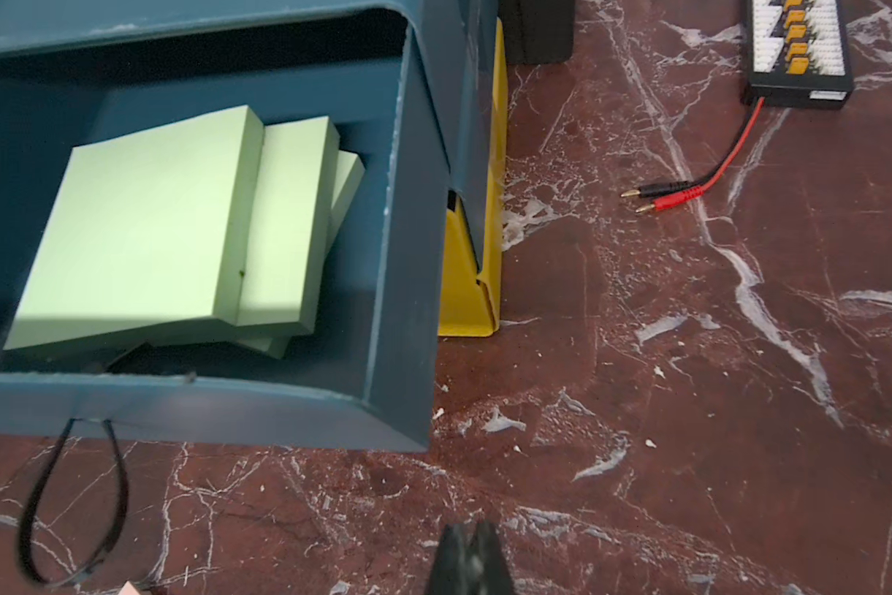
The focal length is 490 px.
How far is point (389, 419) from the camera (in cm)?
11.0
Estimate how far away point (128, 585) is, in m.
0.28
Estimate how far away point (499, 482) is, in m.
0.28
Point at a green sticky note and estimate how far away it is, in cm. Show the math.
Pixel: (147, 240)
Opposite edges: (121, 345), (150, 129)
Apparent size = sqrt((150 - 121)^2 + (345 - 129)^2) = 218 px
True size ≈ 7.8 cm
Depth = focal length * true size / apparent size = 490 * 7.8 / 218 = 17.5 cm
